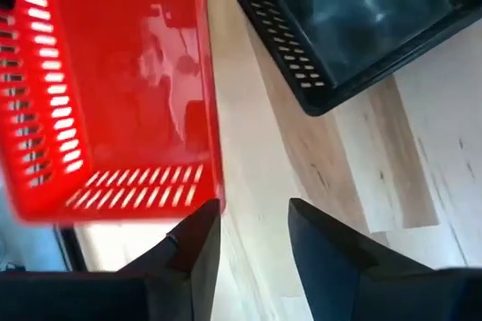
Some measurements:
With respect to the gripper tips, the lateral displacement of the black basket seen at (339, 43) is 67mm to the right.
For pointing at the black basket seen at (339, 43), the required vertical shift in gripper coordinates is up.
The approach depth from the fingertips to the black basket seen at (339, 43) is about 126mm.
